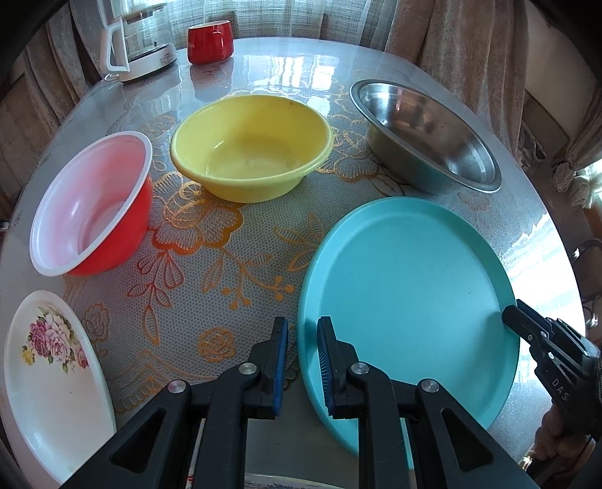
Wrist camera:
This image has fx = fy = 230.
(1) Find the depth of the yellow bowl. (Use absent if it's out of view.)
Solution: 18.2 cm
(2) I'd like to know which is nearer the camera: the point at (270, 231) or the steel bowl. (Use absent if it's out of view.)
Solution: The point at (270, 231)
(3) depth of the large teal plate at (406, 301)
(Use absent if it's out of view.)
Solution: 14.9 cm
(4) How far away from the viewer does the point at (247, 314) sit?
Solution: 13.3 cm
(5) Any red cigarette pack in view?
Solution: No
